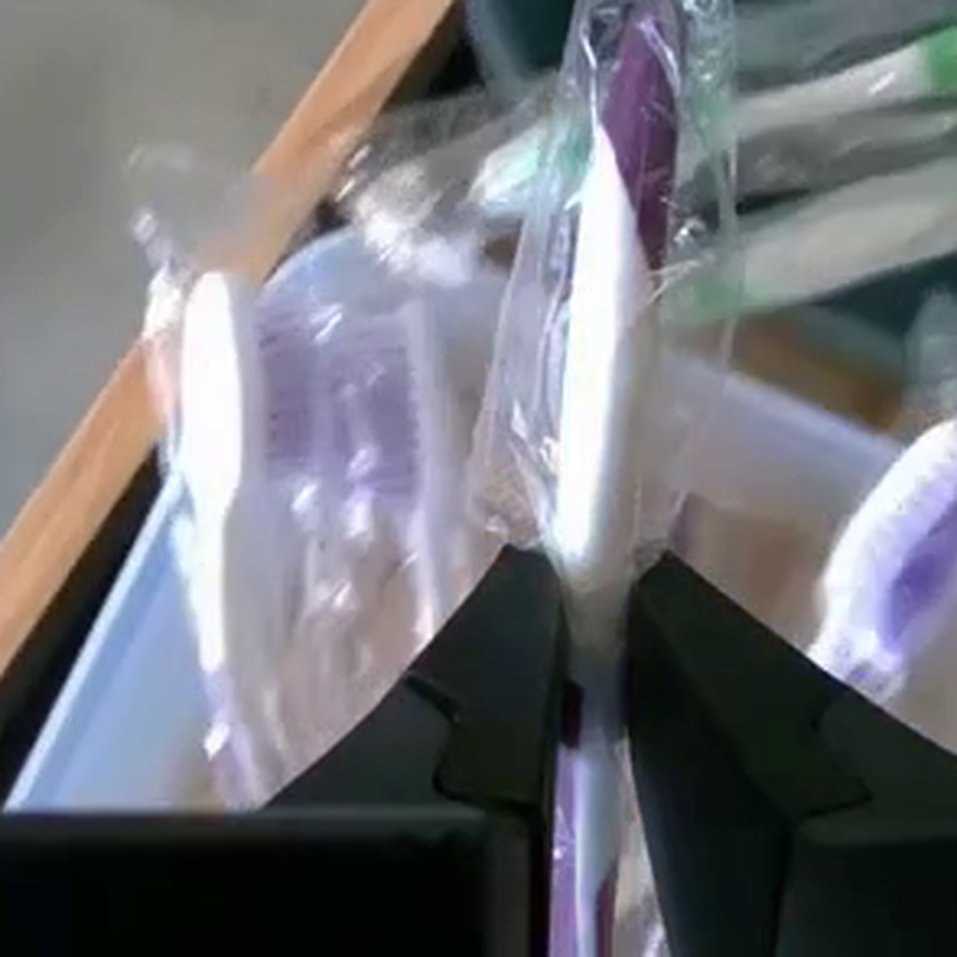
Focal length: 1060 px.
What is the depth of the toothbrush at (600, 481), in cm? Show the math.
Physical size ≈ 7.7 cm
Endpoints: (574, 827), (637, 9)
Size in pixels = √((637 − 574)² + (827 − 9)²) = 820 px
Depth = focal length × physical size / size in pixels = 1060 × 7.7 / 820 = 10.0 cm
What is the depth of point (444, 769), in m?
0.06
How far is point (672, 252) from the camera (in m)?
0.10
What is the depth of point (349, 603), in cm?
14.1
